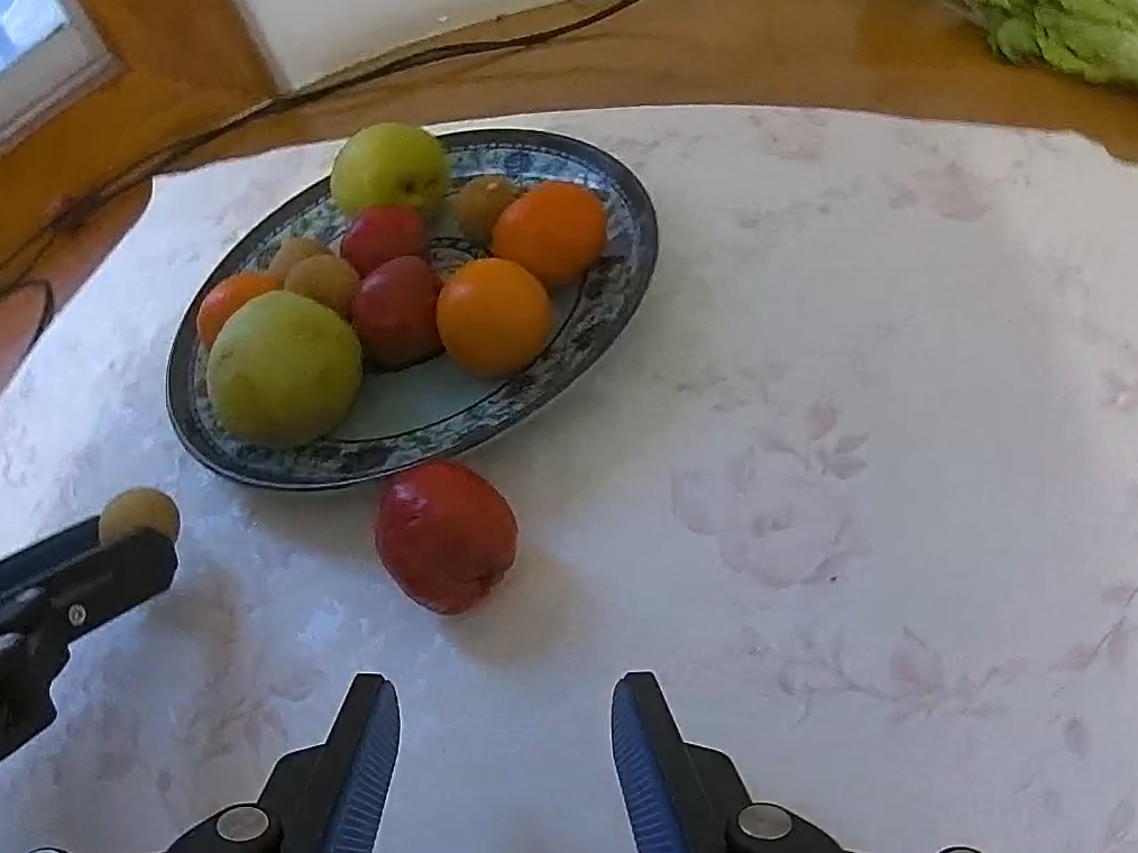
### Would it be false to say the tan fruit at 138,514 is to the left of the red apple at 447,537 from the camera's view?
no

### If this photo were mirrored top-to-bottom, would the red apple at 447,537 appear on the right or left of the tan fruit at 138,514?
right

